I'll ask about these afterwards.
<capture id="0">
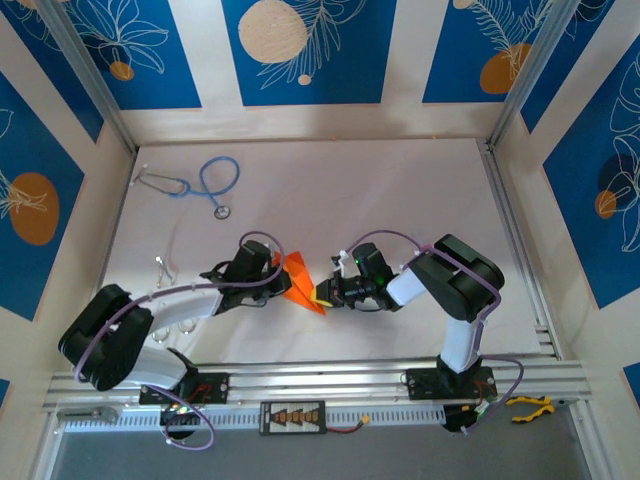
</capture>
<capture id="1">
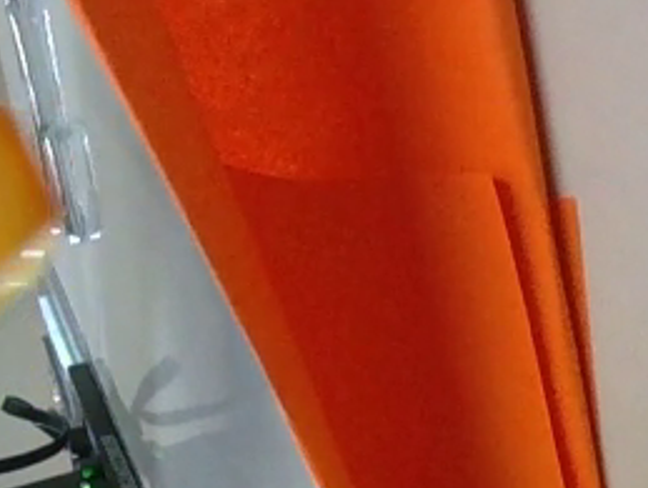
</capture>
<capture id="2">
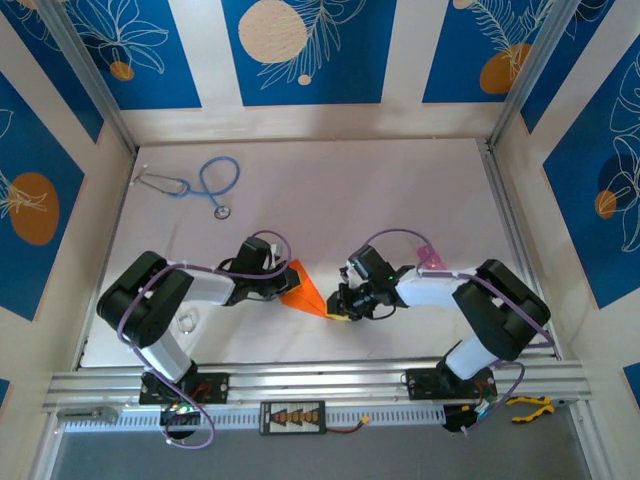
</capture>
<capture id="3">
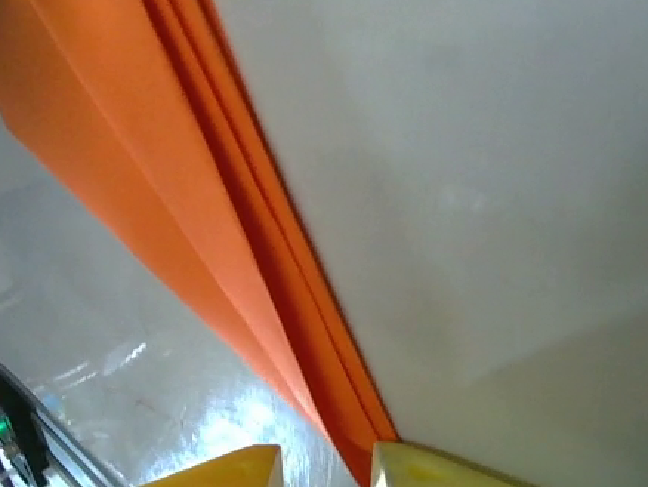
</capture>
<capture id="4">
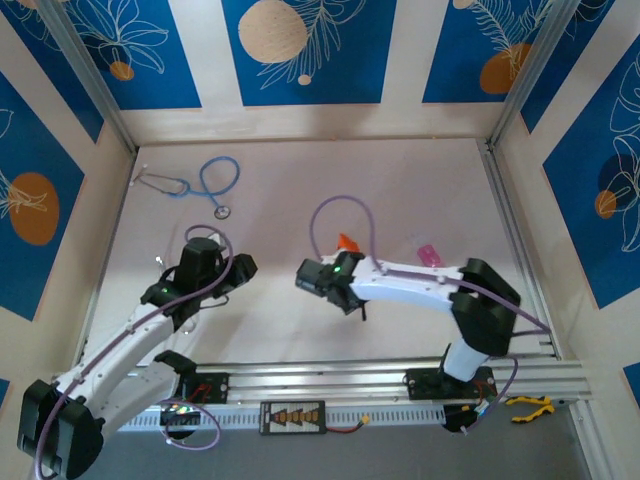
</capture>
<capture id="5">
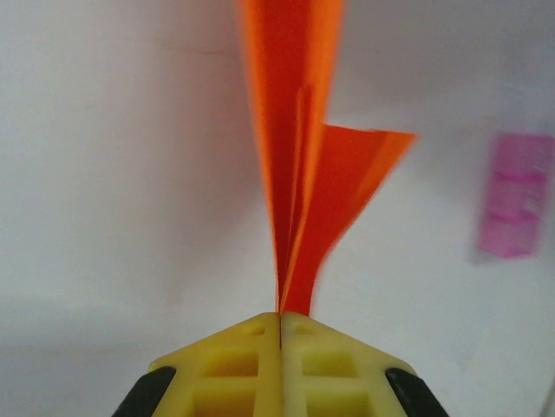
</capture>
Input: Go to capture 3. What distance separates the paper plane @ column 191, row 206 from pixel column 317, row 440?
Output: Best guess: 5.0 cm.
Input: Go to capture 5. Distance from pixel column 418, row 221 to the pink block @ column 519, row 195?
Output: Around 7.7 cm.
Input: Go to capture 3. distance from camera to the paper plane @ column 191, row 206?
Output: Approximately 10.0 cm.
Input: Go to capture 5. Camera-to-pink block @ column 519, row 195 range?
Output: Estimated at 23.0 cm.
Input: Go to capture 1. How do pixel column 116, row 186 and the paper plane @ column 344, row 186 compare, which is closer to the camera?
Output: The nearer one is the paper plane @ column 344, row 186.
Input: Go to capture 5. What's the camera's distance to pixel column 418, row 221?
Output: The depth is 21.9 cm.
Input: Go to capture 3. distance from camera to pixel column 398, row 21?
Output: Pixel column 398, row 21 sits about 6.3 cm away.
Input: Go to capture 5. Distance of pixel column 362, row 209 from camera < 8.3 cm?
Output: no
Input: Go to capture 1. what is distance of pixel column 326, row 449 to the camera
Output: Approximately 8.4 cm.
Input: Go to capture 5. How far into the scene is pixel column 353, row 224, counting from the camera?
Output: I'd say 19.4 cm.
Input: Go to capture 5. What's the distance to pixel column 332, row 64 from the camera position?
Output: Looks like 16.8 cm.
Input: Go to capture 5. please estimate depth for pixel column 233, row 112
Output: 15.0 cm, roughly.
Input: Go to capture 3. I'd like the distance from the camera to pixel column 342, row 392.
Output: 9.4 cm.
